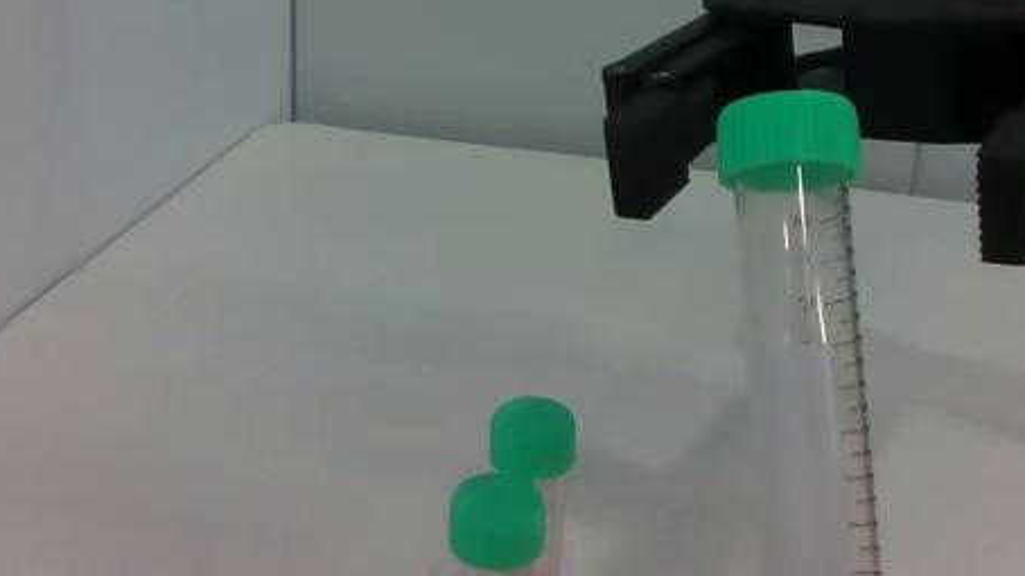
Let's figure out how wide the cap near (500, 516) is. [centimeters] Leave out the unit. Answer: 2.0
